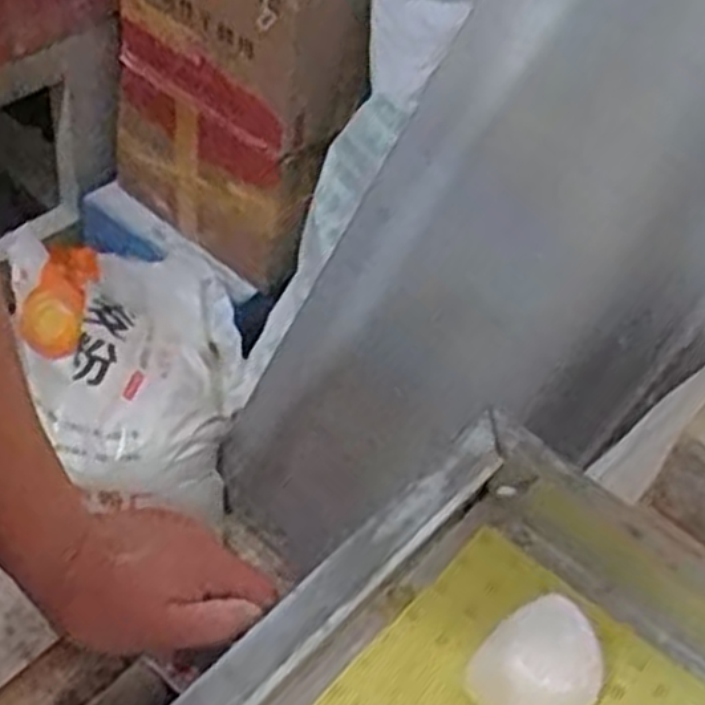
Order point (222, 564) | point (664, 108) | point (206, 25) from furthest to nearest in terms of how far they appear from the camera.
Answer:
point (206, 25), point (664, 108), point (222, 564)

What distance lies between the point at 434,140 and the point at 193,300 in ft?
1.398

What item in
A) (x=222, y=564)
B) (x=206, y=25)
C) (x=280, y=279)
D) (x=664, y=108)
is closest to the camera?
(x=222, y=564)

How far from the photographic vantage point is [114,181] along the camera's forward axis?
1.606 m

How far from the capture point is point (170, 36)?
1368 millimetres

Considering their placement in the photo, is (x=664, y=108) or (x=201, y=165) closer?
(x=664, y=108)

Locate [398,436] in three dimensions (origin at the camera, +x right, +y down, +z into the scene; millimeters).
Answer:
(58, 104, 1349)

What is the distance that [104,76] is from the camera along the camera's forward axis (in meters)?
1.526

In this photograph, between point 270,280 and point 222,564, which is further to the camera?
point 270,280

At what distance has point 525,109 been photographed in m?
1.172

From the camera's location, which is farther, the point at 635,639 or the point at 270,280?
the point at 270,280

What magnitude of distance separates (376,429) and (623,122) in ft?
1.688

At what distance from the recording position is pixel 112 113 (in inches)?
60.94

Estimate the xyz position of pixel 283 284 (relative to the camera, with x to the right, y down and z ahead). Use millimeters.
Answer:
(-93, -92, 1431)

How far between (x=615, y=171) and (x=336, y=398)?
49.0 cm

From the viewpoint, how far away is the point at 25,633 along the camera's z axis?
134.5cm

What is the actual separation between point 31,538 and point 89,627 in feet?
0.166

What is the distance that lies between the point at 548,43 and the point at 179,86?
1.713 ft

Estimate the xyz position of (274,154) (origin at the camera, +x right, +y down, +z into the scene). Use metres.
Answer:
(-0.100, -0.252, 1.338)

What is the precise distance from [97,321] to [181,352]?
122mm

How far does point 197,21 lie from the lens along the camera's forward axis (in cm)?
131.1

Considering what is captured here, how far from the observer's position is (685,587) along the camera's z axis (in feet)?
1.875

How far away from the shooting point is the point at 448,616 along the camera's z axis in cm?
57.0
